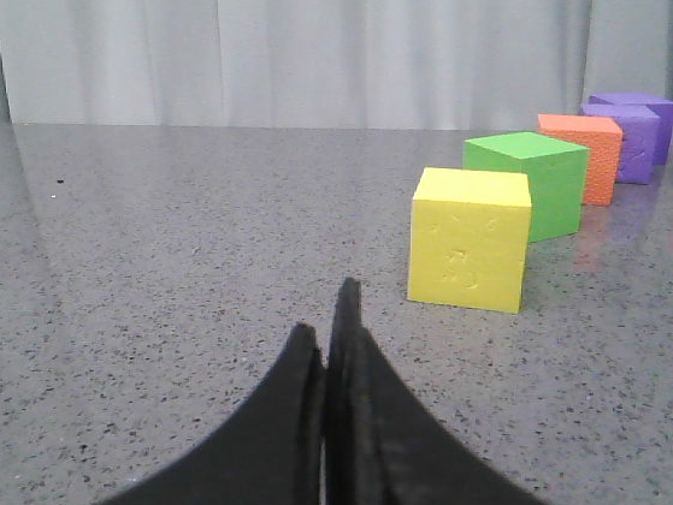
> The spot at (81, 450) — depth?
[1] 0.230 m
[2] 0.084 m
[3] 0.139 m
1
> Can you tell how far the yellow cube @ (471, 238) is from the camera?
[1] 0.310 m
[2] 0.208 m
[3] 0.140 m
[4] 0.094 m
1
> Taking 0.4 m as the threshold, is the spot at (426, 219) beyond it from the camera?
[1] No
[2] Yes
1
